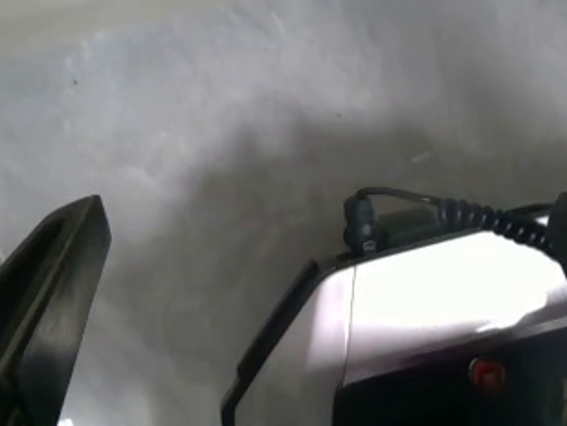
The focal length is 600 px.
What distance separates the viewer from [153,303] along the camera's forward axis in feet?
2.271

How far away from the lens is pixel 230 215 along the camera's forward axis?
687 millimetres

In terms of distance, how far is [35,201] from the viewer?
663 mm

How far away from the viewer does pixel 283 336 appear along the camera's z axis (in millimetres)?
477

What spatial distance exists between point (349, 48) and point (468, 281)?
31.8 cm

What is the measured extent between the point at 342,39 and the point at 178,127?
20.5 centimetres

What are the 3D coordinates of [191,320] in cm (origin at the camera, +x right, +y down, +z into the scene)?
(-10.7, 12.5, 69.9)

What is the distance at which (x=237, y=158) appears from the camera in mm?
679

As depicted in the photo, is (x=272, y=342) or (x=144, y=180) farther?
(x=144, y=180)

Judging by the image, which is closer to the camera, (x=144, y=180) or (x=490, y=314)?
(x=490, y=314)

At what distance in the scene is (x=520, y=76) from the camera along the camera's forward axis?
69.3 cm

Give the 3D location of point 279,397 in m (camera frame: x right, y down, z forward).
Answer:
(-0.003, 0.150, 0.484)

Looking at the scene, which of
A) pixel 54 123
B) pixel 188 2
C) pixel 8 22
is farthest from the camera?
pixel 54 123

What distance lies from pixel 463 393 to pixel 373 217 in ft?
0.595

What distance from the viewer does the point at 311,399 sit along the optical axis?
18.92 inches

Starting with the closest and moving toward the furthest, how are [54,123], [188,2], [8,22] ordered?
[8,22]
[188,2]
[54,123]

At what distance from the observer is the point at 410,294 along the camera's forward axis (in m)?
0.473

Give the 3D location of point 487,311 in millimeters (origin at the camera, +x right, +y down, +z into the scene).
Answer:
(169, 81, 491)

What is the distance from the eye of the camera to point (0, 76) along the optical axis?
64.9cm

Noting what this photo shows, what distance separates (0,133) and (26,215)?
0.303 feet

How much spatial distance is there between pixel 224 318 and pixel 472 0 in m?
0.457

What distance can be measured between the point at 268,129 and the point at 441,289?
0.956 ft
